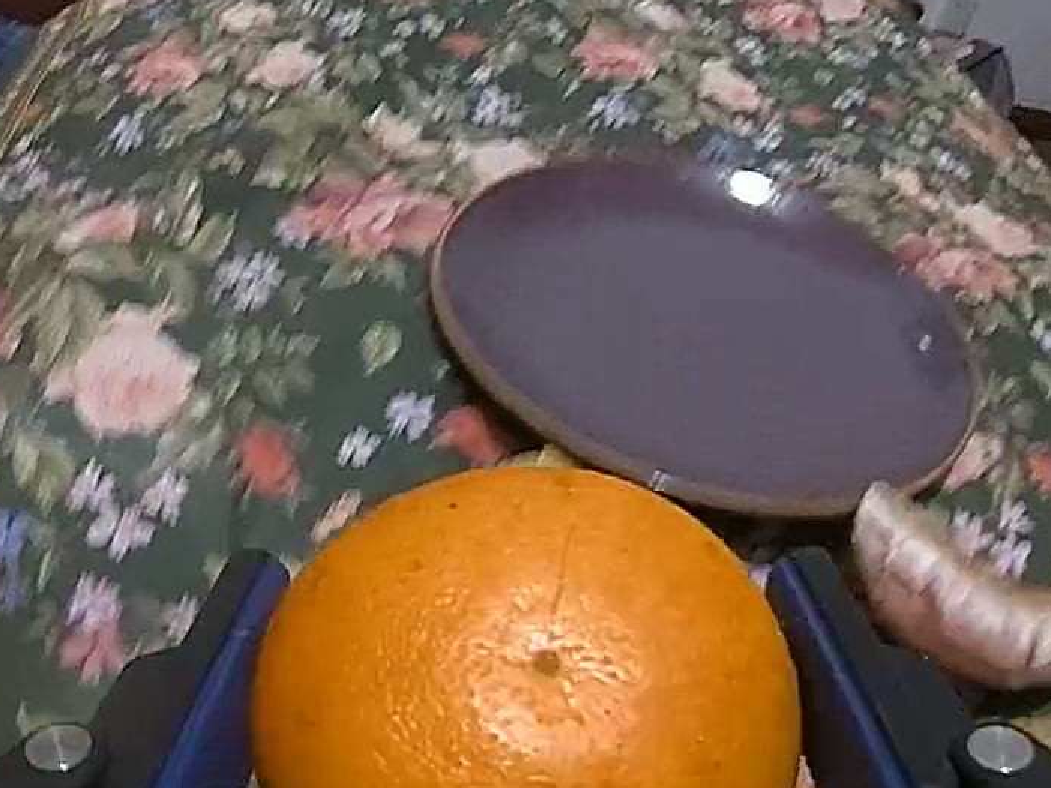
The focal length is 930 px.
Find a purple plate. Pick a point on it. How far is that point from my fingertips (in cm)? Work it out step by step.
Where the fingertips would meet: at (533, 572), depth ≈ 13.1 cm
Purple plate: at (694, 327), depth ≈ 32.6 cm
Ahead = object depth - fingertip depth = 32.6 - 13.1 = 19.5 cm
Right of the fingertips ≈ 5.7 cm
Down from the fingertips ≈ -3.6 cm
Straight-line distance = √(ahead² + right² + down²) = √(19.5² + 5.7² + (-3.6)²) = 20.6 cm
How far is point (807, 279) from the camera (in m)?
0.353
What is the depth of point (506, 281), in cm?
31.2
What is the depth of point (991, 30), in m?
1.754
